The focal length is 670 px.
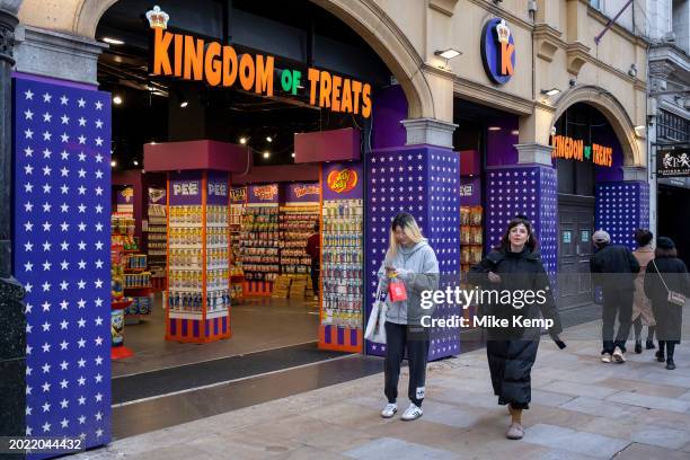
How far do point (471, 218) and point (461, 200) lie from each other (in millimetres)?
431

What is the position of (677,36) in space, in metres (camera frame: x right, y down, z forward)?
(9.18, -5.35, 18.53)

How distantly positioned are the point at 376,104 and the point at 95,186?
16.4 feet

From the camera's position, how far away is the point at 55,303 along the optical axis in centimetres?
492

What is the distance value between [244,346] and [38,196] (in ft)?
18.0

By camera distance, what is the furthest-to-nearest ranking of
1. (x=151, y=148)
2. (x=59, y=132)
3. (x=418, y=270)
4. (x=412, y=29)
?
(x=151, y=148)
(x=412, y=29)
(x=418, y=270)
(x=59, y=132)

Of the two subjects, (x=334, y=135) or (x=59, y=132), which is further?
(x=334, y=135)

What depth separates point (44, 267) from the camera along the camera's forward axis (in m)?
4.83

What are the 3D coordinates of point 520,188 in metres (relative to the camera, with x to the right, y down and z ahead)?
(3.10, -0.73, 11.87)

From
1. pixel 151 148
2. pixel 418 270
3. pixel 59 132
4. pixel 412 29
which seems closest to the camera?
pixel 59 132

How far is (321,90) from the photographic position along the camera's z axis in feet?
25.7

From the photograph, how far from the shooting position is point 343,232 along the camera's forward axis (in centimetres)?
941

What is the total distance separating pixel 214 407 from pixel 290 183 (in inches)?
449

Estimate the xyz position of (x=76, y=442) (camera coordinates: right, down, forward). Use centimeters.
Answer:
(-202, 160, 504)

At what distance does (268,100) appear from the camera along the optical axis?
12586 millimetres

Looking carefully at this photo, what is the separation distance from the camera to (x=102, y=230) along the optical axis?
5.22m

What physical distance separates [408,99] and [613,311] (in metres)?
3.83

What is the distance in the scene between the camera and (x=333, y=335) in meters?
9.57

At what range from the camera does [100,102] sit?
17.0ft

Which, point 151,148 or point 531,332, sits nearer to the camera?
point 531,332

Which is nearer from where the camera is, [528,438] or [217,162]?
[528,438]

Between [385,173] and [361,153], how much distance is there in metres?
0.49

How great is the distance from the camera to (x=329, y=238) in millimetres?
9555
